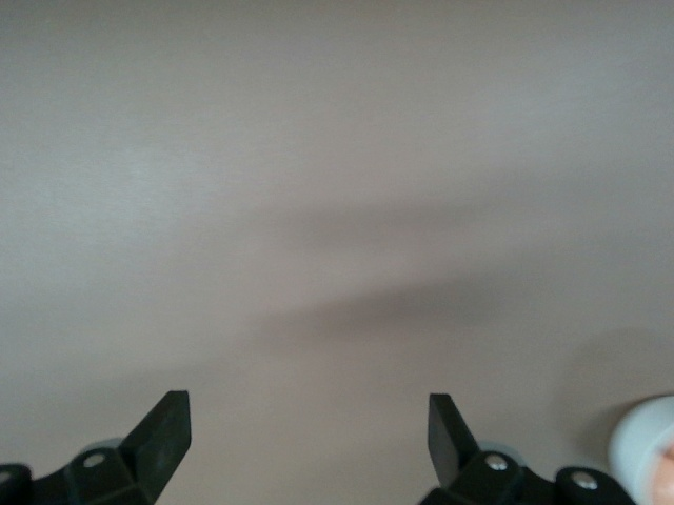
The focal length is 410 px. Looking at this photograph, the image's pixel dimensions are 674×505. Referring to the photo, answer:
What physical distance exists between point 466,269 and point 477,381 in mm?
96

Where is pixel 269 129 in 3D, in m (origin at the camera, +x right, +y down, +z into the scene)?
(-0.051, -0.090, 0.296)

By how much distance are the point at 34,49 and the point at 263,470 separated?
356 mm

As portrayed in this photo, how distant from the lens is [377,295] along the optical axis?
320 millimetres

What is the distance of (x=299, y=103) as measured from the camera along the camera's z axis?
0.29 metres

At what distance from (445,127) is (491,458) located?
252 mm

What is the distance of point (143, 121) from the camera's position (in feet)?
0.94

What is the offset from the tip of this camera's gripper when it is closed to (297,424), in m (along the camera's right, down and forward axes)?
(-0.023, 0.079, 0.168)

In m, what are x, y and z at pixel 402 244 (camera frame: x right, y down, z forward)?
(0.049, -0.007, 0.316)

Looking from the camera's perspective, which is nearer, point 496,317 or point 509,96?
point 509,96

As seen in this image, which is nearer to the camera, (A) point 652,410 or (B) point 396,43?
(B) point 396,43

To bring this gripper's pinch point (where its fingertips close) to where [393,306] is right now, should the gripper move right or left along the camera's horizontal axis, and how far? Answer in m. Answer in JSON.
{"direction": "right", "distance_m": 0.053}

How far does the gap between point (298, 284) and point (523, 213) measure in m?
0.18

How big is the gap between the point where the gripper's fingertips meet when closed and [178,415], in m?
0.05

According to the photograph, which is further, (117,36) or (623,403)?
(623,403)

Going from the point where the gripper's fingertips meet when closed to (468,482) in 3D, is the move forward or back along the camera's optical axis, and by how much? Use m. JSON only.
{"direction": "back", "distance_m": 0.067}

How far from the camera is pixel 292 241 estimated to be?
309 millimetres

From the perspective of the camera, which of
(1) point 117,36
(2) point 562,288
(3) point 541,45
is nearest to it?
(1) point 117,36

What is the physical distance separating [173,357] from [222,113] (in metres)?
0.19

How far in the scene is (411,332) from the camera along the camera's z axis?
327mm

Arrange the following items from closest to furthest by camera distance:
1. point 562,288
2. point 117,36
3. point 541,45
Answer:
point 117,36
point 541,45
point 562,288

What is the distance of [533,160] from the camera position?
0.31m

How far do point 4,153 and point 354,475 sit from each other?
363 mm

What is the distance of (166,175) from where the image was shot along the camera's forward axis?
295 millimetres

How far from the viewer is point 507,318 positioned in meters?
0.33

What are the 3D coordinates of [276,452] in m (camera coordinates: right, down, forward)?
(-0.052, 0.164, 0.334)

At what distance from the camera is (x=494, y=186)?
315mm
